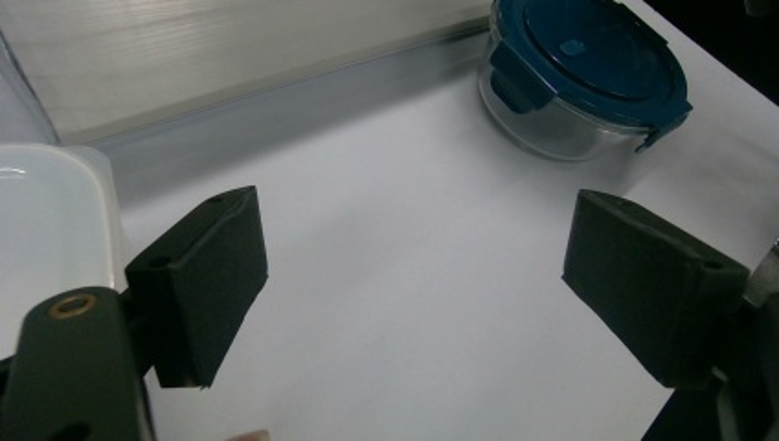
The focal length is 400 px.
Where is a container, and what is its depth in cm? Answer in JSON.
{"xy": [588, 74], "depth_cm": 25.1}
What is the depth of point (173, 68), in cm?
23.6
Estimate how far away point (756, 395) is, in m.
0.064
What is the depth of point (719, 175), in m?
0.364
